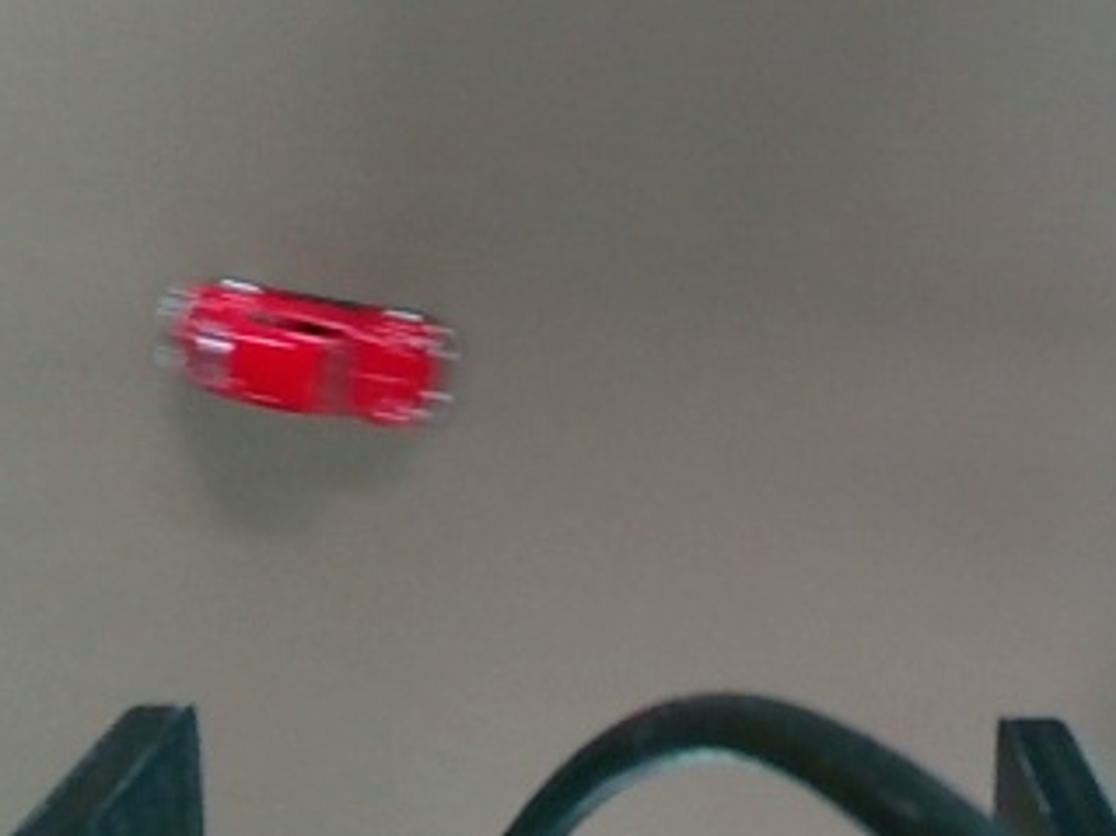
length (the red beetle toy at <264, 348>): 11 cm
the red beetle toy at <264, 348> est. width: 4 cm
